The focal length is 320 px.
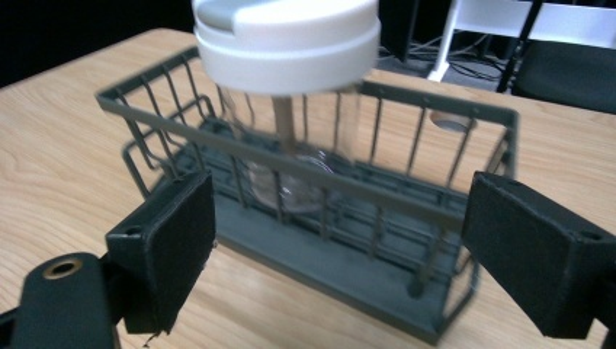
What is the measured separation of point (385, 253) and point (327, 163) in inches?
3.02

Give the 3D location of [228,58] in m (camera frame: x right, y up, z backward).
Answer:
(-0.030, 0.045, -0.122)

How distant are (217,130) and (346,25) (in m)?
0.181

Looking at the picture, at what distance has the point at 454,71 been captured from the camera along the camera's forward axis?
5.508 ft

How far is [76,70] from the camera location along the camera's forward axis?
46.4cm

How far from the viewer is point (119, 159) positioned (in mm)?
308

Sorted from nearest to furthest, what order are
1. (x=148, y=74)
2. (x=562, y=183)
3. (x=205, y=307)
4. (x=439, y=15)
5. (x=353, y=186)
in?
(x=353, y=186) < (x=205, y=307) < (x=148, y=74) < (x=562, y=183) < (x=439, y=15)

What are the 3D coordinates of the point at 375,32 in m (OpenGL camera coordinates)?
(0.028, 0.059, -0.131)

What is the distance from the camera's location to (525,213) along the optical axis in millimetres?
71

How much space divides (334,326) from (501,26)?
1.657 meters

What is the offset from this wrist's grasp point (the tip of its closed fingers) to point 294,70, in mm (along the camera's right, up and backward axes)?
(-14, 45, -6)

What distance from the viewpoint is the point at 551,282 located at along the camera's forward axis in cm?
6.4

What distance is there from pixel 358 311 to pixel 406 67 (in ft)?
6.040

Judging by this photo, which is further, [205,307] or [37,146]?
[37,146]

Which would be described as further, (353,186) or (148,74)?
(148,74)

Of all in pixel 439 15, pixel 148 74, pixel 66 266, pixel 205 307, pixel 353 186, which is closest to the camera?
pixel 66 266

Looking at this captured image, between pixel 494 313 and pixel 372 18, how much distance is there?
183 millimetres

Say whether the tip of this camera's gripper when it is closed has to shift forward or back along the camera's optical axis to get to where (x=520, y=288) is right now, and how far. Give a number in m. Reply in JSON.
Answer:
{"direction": "back", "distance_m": 0.040}

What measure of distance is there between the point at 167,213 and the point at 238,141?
0.092 m

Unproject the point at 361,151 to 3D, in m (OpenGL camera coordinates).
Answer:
(0.052, 0.021, -0.306)

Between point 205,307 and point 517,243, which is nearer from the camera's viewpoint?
point 517,243

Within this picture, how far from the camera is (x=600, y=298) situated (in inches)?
2.41

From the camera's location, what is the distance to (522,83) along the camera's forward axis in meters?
0.777

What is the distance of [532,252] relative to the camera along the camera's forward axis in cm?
6.9

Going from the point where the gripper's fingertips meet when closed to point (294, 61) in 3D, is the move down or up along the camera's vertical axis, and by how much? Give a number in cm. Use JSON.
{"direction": "up", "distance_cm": 4.8}

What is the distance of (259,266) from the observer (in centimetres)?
21.8

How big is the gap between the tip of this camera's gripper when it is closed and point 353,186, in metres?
0.023
